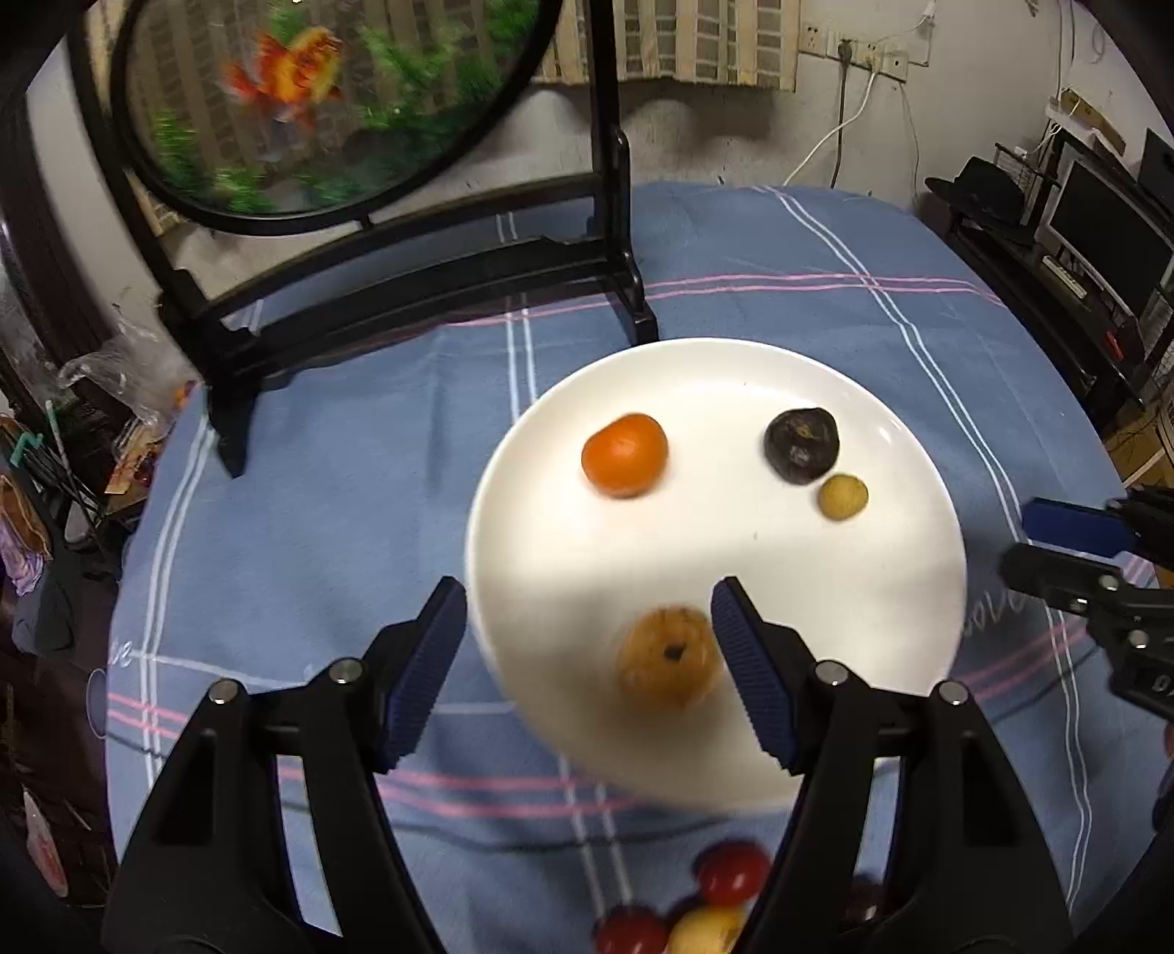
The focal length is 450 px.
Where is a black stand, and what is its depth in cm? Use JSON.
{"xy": [234, 362], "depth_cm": 28.4}
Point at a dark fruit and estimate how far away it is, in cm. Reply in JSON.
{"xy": [800, 442], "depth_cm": 22.4}
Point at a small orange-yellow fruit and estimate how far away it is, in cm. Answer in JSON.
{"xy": [625, 459], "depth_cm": 21.3}
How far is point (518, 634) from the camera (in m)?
0.186
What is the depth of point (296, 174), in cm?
19.5
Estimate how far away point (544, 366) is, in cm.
30.7
